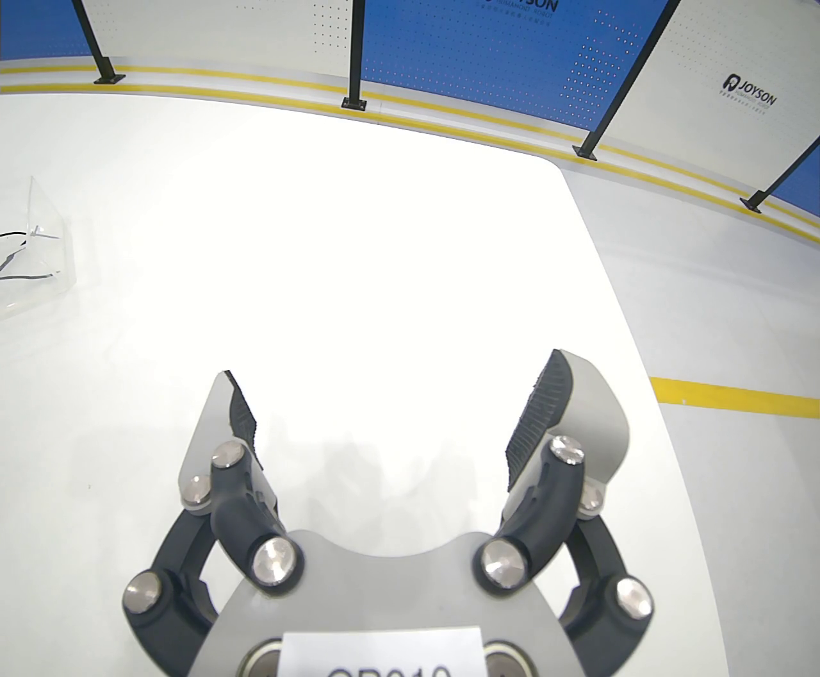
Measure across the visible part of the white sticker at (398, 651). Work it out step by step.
Physical size ≈ 3.1 cm
Edge pixels: (282, 651), (482, 651)
Apparent size = 482 − 282 = 200 px
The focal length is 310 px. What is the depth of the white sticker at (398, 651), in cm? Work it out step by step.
Distance from the camera = focal length × physical size / apparent size = 310 × 3.1 / 200 = 4.8 cm
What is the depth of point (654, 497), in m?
0.188
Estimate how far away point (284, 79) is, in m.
1.442
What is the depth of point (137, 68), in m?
1.391
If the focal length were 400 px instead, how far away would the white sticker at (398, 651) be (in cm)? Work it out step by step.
Distance from the camera = focal length × physical size / apparent size = 400 × 3.1 / 200 = 6.2 cm
